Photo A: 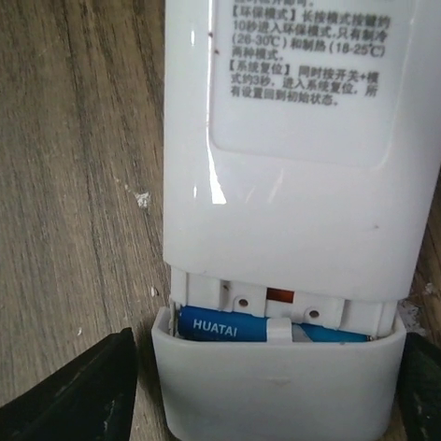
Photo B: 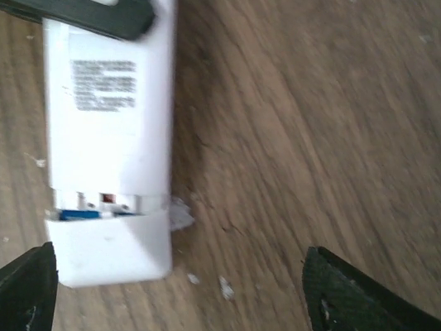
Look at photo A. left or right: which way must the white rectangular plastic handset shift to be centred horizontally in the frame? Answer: Left.
